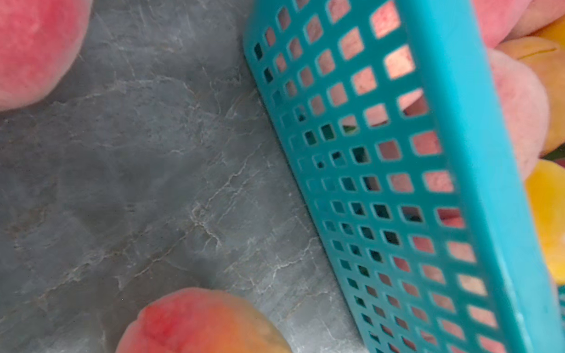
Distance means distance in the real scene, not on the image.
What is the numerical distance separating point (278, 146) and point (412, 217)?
8.1cm

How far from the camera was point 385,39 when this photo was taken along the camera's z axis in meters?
0.09

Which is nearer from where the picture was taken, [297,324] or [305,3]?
[305,3]

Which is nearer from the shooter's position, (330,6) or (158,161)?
(330,6)

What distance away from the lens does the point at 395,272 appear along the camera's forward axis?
0.425 feet

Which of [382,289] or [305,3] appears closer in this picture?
[305,3]

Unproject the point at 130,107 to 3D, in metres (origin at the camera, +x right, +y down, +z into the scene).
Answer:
(-0.067, -0.028, 0.129)

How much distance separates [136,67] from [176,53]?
0.068ft

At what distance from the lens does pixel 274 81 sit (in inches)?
5.79

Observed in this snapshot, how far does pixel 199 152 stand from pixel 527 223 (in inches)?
4.58

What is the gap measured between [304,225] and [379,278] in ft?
0.16

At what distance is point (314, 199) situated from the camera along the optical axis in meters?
0.16

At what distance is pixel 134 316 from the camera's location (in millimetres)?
117

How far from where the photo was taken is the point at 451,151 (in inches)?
2.76

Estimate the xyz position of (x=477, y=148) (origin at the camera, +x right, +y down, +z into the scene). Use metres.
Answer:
(0.037, -0.004, 0.070)

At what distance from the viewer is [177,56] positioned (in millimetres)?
146

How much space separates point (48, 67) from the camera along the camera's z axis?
0.248ft

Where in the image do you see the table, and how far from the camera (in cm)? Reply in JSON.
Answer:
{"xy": [20, 225], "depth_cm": 9.8}
